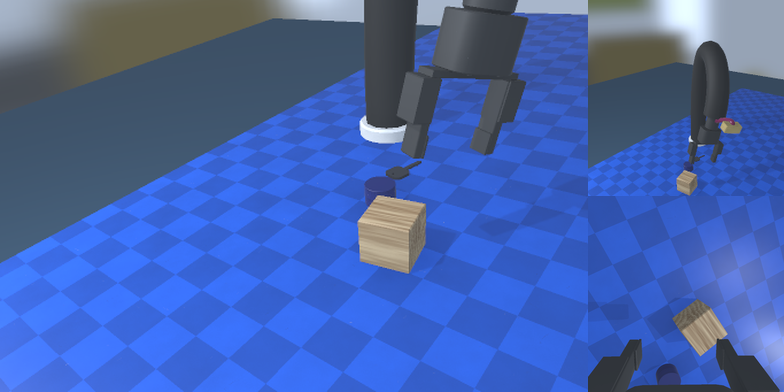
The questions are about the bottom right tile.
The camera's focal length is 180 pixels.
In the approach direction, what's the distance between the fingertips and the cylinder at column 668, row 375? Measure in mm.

Around 80 millimeters forward.

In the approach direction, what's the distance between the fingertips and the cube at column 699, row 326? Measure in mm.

Around 63 millimeters forward.

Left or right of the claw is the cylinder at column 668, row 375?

Pretty sure it's left.

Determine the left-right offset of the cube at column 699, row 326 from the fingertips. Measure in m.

0.028 meters to the right or so.

